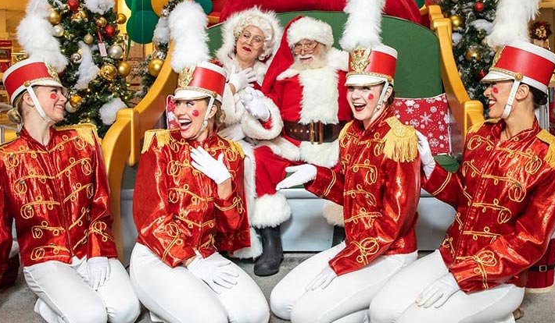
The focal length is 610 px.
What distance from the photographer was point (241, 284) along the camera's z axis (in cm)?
249

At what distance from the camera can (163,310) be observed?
238cm

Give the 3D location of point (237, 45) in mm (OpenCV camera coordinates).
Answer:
(-239, -690, 3618)

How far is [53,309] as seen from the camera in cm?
248

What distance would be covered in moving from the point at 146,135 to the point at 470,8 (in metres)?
2.81

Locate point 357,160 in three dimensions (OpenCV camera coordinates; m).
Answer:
(0.33, 0.00, 2.49)

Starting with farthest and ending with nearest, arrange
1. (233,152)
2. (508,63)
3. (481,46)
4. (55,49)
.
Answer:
(481,46) > (55,49) > (233,152) > (508,63)

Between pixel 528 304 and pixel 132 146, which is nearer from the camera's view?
pixel 528 304

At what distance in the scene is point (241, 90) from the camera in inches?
139

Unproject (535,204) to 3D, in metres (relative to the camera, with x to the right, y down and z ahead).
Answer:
(0.91, 0.15, 2.15)

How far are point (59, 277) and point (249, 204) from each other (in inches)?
42.2

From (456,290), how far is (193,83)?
4.42 feet

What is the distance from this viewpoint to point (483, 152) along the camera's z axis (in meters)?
2.34

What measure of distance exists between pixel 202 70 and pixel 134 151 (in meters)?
0.90

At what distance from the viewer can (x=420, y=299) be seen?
84.7 inches

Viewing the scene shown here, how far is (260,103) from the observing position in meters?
3.21

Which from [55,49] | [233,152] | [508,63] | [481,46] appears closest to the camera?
[508,63]

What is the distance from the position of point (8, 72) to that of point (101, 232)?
80 centimetres

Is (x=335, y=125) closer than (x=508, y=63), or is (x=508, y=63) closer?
(x=508, y=63)

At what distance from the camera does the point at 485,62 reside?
14.1 ft

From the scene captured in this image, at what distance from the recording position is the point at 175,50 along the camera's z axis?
2.75 meters

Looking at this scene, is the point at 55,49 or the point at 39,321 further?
the point at 55,49

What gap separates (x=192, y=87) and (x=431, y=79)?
1904 millimetres
